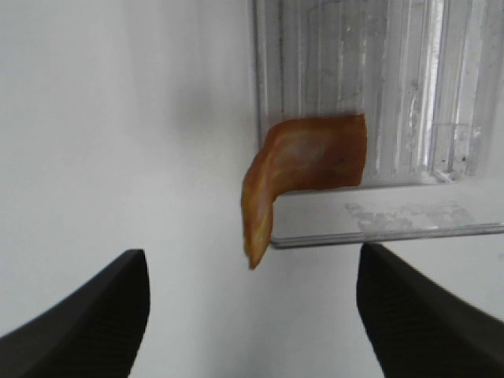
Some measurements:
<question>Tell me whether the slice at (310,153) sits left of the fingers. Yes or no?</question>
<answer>No</answer>
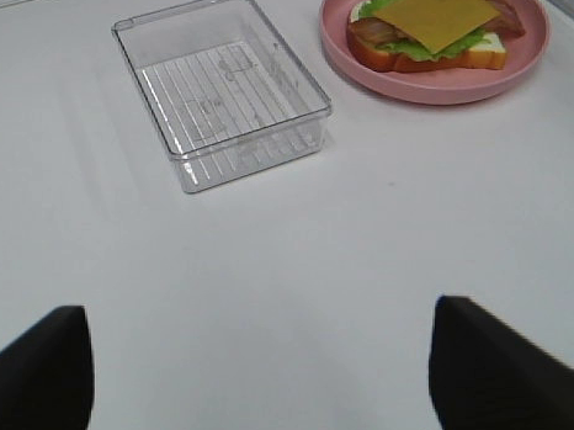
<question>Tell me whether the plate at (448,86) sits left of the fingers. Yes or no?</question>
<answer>No</answer>
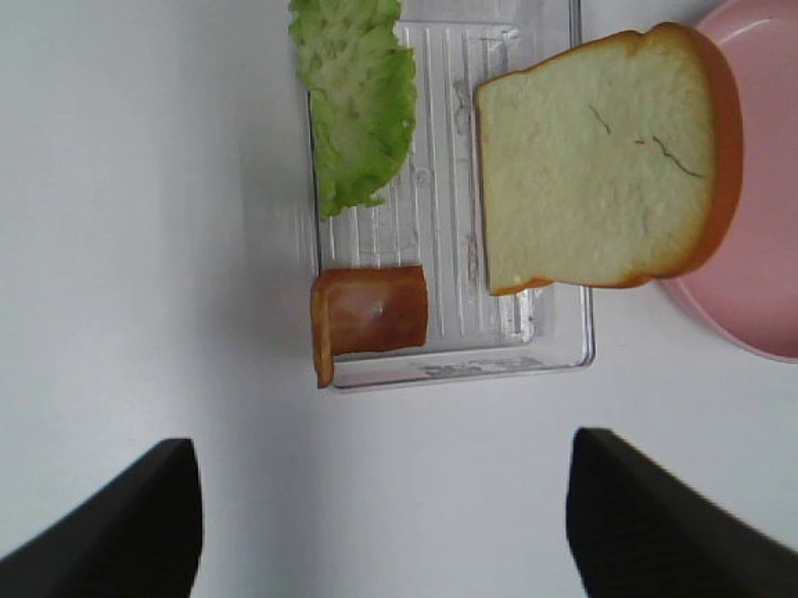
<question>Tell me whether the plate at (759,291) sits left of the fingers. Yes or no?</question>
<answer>No</answer>
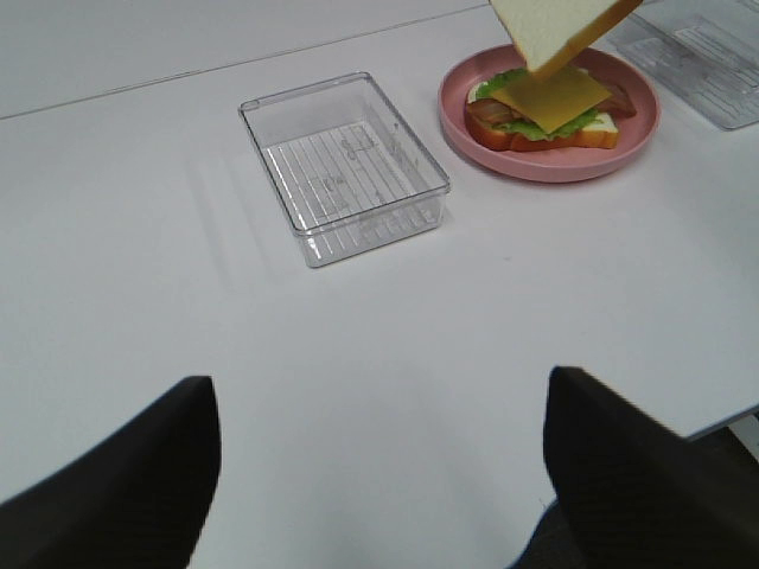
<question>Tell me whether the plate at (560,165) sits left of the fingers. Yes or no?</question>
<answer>No</answer>
